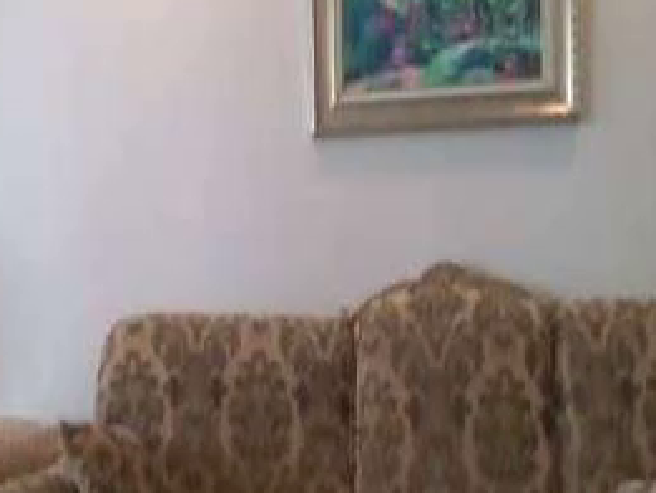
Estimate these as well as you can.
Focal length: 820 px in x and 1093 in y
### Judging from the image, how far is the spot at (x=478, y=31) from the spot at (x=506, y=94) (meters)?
about 0.16 m

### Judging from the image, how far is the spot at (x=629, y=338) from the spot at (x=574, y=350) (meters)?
about 0.14 m

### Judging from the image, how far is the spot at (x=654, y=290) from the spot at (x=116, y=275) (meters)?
about 1.63 m

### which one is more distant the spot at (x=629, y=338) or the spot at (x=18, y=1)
the spot at (x=18, y=1)

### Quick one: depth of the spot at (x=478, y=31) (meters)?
about 2.52 m

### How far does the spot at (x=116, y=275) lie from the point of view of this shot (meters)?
about 2.58 m

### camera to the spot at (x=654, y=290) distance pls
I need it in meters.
about 2.46 m

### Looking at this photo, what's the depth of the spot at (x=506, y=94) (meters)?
about 2.52 m

